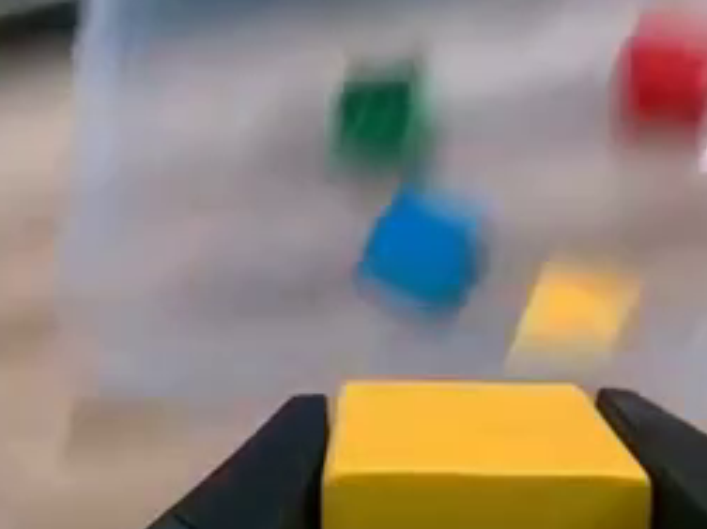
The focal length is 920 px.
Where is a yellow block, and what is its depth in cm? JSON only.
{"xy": [485, 502], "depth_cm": 8.2}
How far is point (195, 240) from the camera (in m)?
0.372
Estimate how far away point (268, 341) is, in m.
0.347
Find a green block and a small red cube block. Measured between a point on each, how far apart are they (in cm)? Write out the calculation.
Green block: pixel (378, 133), depth ≈ 34.1 cm
Small red cube block: pixel (666, 80), depth ≈ 30.8 cm
Gap across the image ≈ 9.8 cm
Depth gap = 34.1 - 30.8 = 3.3 cm
Total distance = √(gap across the image² + depth gap²) = √(9.8² + 3.3²) = 10.3 cm
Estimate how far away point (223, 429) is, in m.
0.340
